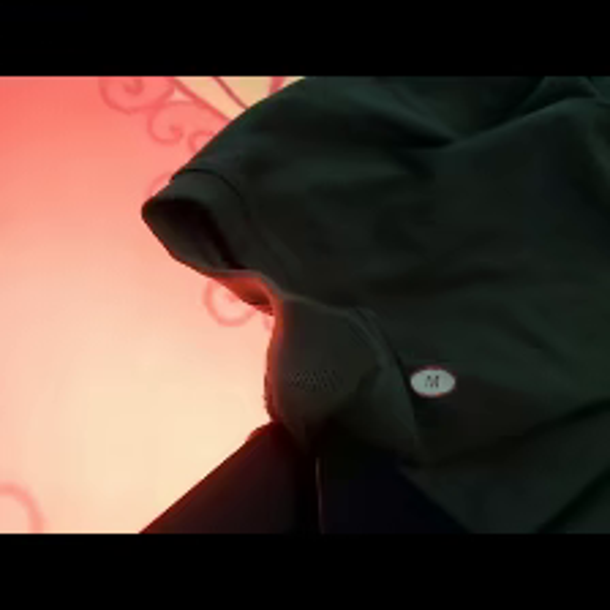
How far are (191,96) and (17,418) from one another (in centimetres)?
18.1

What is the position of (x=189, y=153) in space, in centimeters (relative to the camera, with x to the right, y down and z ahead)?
(-4.8, -8.1, 32.8)

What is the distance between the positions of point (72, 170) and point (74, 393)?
107mm

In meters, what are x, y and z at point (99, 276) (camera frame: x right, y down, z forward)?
(-0.084, -0.018, 0.299)

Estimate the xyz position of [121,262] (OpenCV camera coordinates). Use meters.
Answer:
(-0.076, -0.024, 0.303)

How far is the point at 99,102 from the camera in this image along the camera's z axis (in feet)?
1.060

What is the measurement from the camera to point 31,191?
0.989 feet

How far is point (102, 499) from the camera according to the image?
27.2 cm

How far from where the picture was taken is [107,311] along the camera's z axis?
295 mm

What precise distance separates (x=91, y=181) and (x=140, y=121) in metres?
0.042

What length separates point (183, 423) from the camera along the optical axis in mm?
289

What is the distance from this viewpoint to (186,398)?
0.292 m

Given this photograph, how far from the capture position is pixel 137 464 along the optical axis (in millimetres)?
279

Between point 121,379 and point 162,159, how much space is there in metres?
0.112

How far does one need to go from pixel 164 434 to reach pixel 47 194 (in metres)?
0.124

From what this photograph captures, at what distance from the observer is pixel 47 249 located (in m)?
0.296

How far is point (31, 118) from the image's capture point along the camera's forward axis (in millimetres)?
311

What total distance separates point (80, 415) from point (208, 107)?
16.8 centimetres
